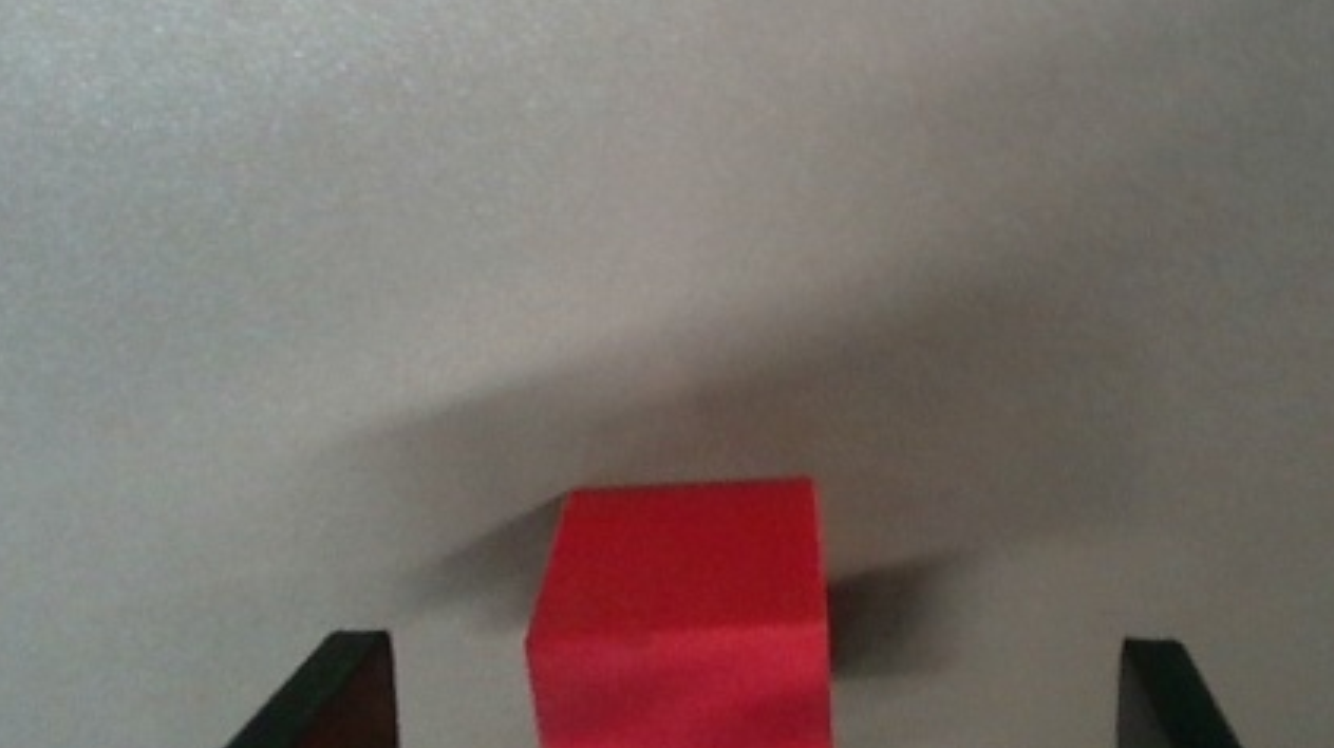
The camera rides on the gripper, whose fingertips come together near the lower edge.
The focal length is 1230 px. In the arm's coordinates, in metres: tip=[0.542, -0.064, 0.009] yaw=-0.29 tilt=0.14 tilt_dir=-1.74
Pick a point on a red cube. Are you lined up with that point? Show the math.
Red cube: pixel (676, 648)
Going straight down, the gripper lands at: (759, 715)
Gap right in the picture ≈ -0.007 m
Gap up in the picture ≈ 0.024 m
Picture right, in the arm's axes = (cos(yaw), sin(yaw)) = (cos(-0.29), sin(-0.29)) = (0.958, -0.286)
Picture up, in the arm's axes = (-sin(yaw), cos(yaw)) = (0.286, 0.958)
Move = gap right × picture right + gap up × picture up = -0.007 × (0.958, -0.286) + 0.024 × (0.286, 0.958) = (0.000, 0.025) m
Goal = tip + move = (0.542, -0.064) + (0.000, 0.025) = (0.542, -0.039) m
Distance to move = √(0.000² + 0.025²) = 0.025 m
Lined up (within 0.02 m)? 0.025 ≥ 0.02, so no
